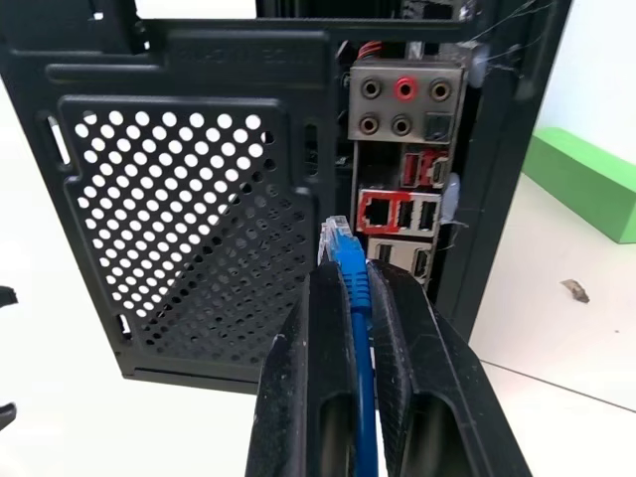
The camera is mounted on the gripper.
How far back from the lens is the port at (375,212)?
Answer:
Depth: 0.147 m.
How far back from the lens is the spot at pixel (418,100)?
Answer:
Depth: 0.120 m.
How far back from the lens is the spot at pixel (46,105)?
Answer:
Depth: 0.133 m.
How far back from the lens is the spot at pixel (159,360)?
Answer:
Depth: 0.205 m.
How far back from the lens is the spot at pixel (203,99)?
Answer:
Depth: 0.126 m.
